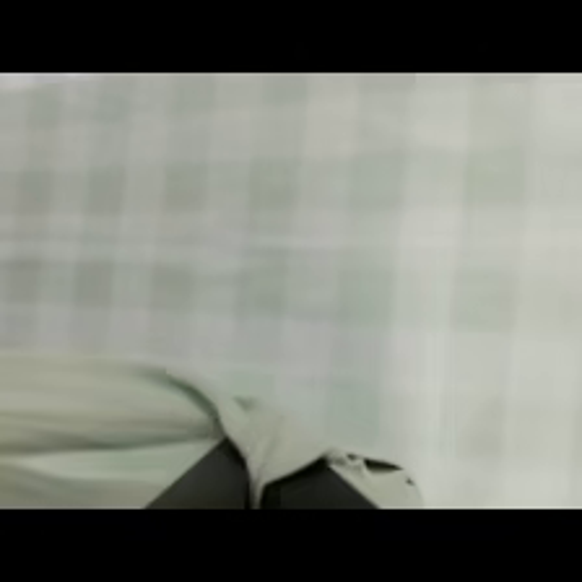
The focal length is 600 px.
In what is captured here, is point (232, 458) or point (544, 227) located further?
point (544, 227)

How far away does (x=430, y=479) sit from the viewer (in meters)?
0.385

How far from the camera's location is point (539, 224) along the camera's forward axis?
1.249 ft

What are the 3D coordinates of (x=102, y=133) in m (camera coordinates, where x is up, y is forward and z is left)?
(0.165, 0.515, 0.129)

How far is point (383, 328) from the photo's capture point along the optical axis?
16.09 inches

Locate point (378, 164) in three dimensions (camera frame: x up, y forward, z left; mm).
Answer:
(113, 423, -89)

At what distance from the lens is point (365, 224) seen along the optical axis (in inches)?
16.63

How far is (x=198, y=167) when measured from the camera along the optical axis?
0.478 m

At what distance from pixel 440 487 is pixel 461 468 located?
0.058 feet

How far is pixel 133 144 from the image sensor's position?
19.76 inches

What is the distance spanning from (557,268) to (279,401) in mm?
202

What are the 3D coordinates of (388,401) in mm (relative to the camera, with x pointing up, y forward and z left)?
(-52, 401, -92)

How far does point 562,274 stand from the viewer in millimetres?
372

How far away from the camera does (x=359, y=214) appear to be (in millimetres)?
425

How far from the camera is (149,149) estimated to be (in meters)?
0.496

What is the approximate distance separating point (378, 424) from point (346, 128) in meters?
0.213

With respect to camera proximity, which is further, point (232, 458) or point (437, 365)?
point (437, 365)

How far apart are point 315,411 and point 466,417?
10.0 centimetres

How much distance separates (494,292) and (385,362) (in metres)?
0.083

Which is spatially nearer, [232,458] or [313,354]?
[232,458]

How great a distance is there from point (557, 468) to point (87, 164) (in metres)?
0.428
